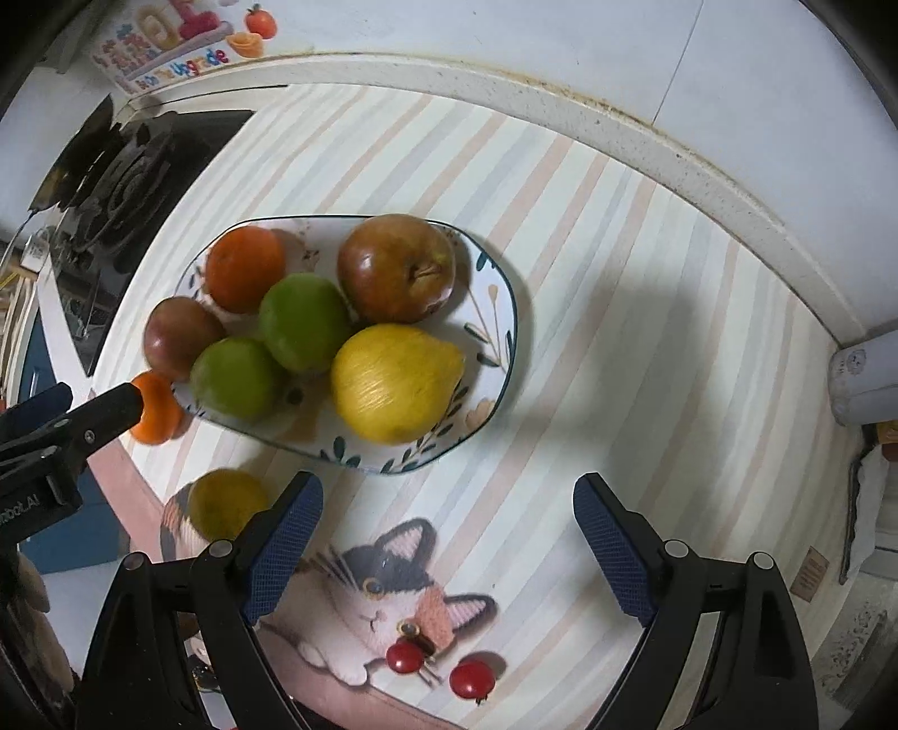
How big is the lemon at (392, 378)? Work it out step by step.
True span ≈ 5.8 cm
Edges: (365, 438), (416, 328)
Apparent span = sqrt((416 - 365)^2 + (438 - 328)^2) = 121 px
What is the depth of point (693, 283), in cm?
21.0
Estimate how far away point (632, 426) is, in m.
0.201
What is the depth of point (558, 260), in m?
0.223
